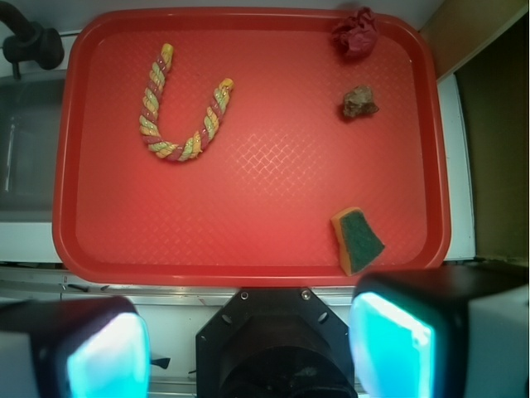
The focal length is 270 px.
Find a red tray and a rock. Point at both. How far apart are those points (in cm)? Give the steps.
Red tray: at (248, 240), depth ~ 28.4 cm
Rock: at (358, 102), depth ~ 28.0 cm
Difference in the image plane ~ 18.5 cm
Depth difference = 28.4 - 28.0 = 0.4 cm
Distance = sqrt(difference in the image plane**2 + depth difference**2) = sqrt(18.5**2 + 0.4**2) = 18.5 cm
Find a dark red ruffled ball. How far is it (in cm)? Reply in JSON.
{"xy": [356, 34], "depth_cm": 28.5}
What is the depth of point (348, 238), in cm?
26.8
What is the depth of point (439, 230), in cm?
27.7
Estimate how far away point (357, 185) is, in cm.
29.4
